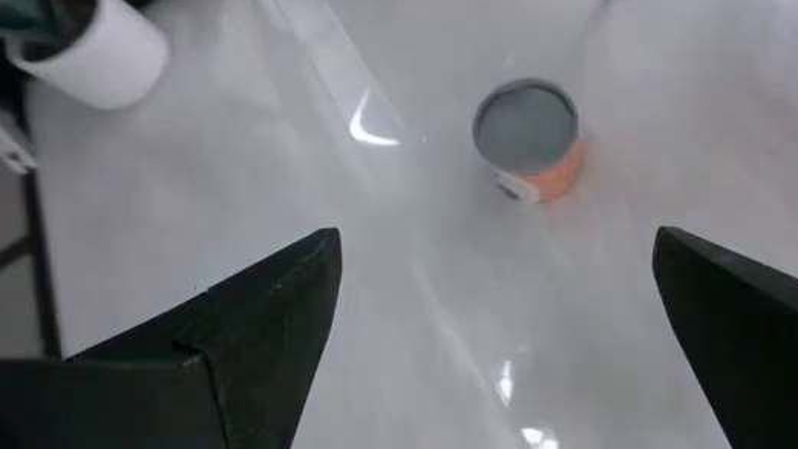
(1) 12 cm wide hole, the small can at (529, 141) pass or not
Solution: Yep.
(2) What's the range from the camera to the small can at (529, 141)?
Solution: Depth: 30.1 cm.
